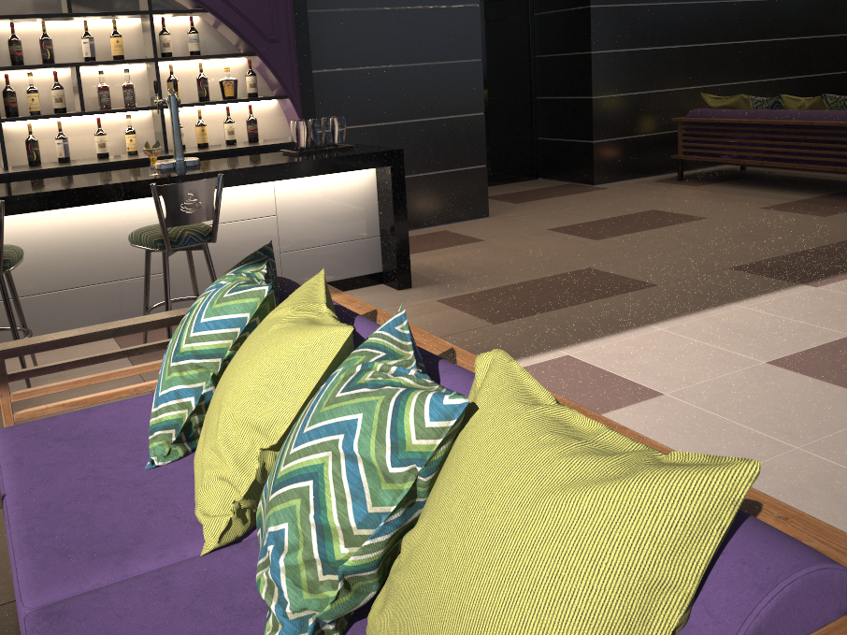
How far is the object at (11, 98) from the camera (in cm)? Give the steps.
Endpoints: (6, 74), (12, 117)
True size ≈ 30.2 cm
Size in the image = √((12 - 6)² + (117 - 74)²) = 43 px
Focal length ≈ 830 px
Distance from the camera = focal length × true size / size in the image = 830 × 30.2 / 43 = 582.9 cm
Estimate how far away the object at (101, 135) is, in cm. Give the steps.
Endpoints: (97, 117), (102, 158)
True size ≈ 30.1 cm
Size in the image = √((102 - 97)² + (158 - 117)²) = 41 px
Distance from the camera = focal length × true size / size in the image = 830 × 30.1 / 41 = 609.3 cm
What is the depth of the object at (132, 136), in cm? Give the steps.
Endpoints: (127, 113), (132, 155)
True size ≈ 31.1 cm
Size in the image = √((132 - 127)² + (155 - 113)²) = 42 px
Distance from the camera = focal length × true size / size in the image = 830 × 31.1 / 42 = 614.6 cm
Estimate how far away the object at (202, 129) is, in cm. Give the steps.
Endpoints: (199, 109), (202, 148)
True size ≈ 29.6 cm
Size in the image = √((202 - 199)² + (148 - 109)²) = 39 px
Distance from the camera = focal length × true size / size in the image = 830 × 29.6 / 39 = 629.9 cm
